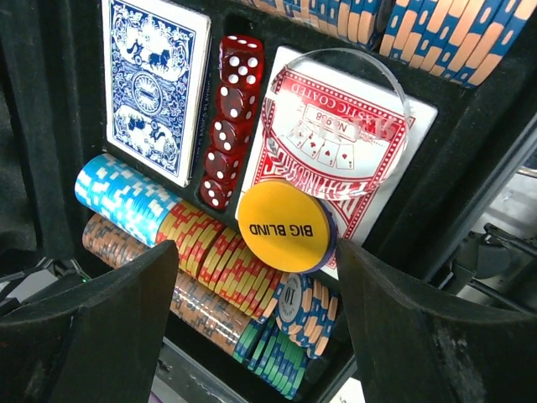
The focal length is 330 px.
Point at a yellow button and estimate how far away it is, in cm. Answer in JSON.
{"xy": [284, 227], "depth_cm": 15.5}
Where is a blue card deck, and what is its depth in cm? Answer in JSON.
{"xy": [157, 41], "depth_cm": 15.7}
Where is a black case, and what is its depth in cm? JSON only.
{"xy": [476, 143], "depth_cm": 9.5}
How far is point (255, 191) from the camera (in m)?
0.154
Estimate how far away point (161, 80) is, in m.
0.166
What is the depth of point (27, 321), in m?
0.062
